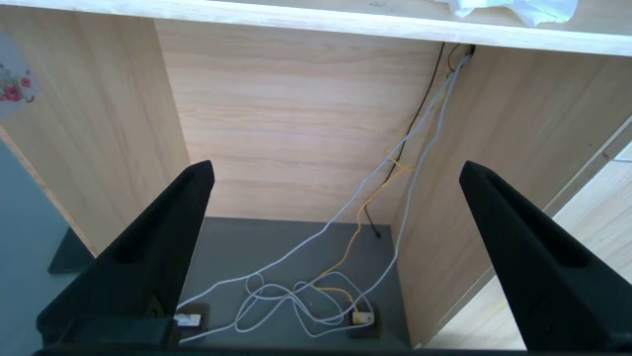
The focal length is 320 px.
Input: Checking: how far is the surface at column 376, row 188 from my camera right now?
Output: 113.6 centimeters.
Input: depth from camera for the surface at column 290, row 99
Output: 89.7 centimeters.
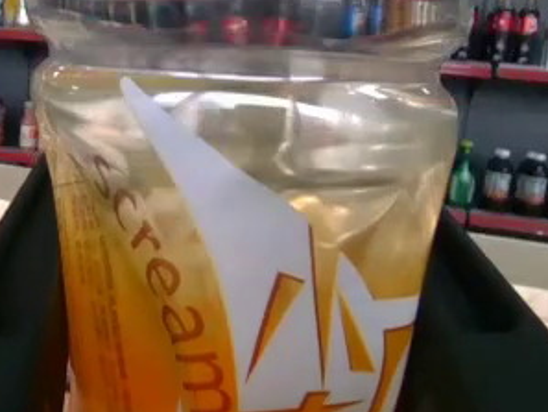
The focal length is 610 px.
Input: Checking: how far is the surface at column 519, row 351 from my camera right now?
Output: 8.4 centimeters.
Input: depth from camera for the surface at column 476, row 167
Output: 179.0 centimeters.
